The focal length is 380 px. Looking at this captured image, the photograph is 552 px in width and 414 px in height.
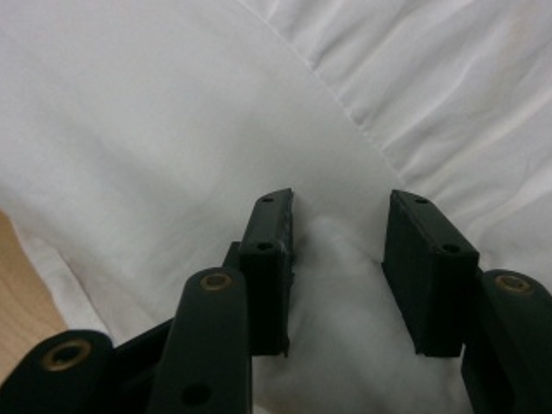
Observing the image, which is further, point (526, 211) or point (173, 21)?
point (173, 21)

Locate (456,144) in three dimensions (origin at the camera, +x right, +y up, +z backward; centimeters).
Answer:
(5.8, 2.0, -11.6)

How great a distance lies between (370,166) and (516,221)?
0.05m

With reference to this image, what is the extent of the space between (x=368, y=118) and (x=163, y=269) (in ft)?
0.27

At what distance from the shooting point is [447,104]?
11.9 cm

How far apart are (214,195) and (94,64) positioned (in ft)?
0.27

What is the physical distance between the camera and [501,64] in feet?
0.38

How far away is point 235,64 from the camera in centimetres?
14.3

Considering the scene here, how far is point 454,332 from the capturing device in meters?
0.08

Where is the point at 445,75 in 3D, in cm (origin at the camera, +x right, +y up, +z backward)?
(5.7, 4.4, -12.1)

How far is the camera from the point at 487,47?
0.12m

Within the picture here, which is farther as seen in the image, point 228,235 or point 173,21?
point 173,21

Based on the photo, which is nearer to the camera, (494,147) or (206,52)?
(494,147)

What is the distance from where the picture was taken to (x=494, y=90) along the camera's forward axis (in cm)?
11.6

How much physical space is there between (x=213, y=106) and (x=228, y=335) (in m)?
0.10

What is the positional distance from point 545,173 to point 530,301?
0.200ft

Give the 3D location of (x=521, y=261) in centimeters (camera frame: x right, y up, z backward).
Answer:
(7.1, -1.6, -10.3)

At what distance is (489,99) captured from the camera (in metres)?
0.12

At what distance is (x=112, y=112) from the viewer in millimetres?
143

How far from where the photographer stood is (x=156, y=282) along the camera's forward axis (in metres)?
0.12

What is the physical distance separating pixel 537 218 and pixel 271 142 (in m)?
0.09
